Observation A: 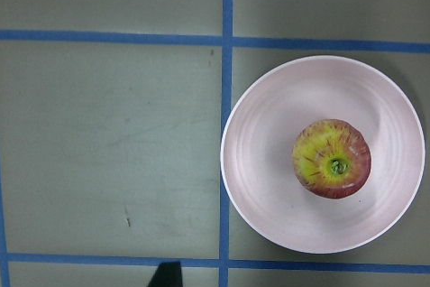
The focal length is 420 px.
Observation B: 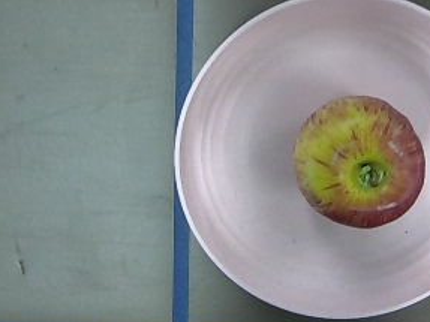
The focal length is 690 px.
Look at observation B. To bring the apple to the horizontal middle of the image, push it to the left.
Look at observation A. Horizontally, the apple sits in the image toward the right.
